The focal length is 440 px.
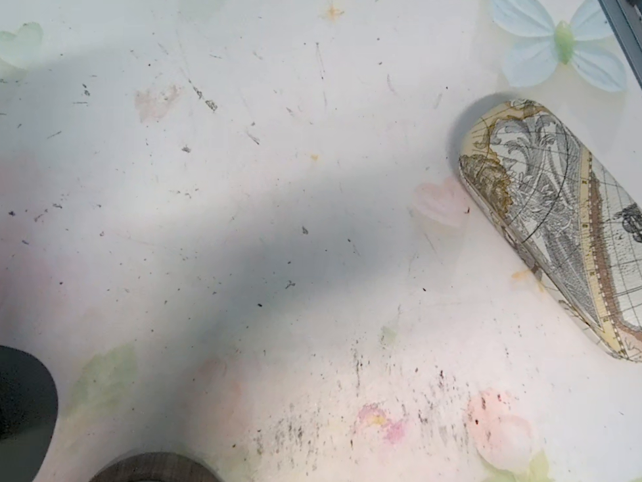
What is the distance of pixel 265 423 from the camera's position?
0.25 meters

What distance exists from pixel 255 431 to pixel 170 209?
5.31 inches

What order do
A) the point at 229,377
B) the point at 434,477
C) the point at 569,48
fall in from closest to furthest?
the point at 434,477, the point at 229,377, the point at 569,48

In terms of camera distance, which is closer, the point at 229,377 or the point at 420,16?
the point at 229,377

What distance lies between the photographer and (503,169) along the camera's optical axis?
241mm

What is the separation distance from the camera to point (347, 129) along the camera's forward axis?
11.59 inches

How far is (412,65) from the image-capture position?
0.30 m

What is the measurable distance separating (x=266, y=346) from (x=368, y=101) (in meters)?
0.16

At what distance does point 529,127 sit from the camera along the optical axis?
242 mm

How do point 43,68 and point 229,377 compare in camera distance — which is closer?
point 229,377

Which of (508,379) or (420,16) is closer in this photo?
(508,379)

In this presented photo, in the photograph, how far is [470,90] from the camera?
11.54 inches

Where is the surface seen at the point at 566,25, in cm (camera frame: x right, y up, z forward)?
(17.4, 14.2, 29.9)

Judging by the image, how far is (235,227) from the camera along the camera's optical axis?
28.3 cm

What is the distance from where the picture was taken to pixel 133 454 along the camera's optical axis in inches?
9.97

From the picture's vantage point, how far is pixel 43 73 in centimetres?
32.9

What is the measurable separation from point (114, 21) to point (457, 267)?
278 millimetres

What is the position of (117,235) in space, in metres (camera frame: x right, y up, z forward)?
(-0.119, 0.002, 0.290)

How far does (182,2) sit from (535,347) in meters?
0.32

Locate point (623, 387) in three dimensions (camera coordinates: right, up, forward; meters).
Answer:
(0.175, -0.079, 0.230)

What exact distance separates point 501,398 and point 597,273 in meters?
0.08

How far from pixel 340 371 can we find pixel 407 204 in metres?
0.10

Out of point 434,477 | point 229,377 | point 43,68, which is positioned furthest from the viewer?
point 43,68
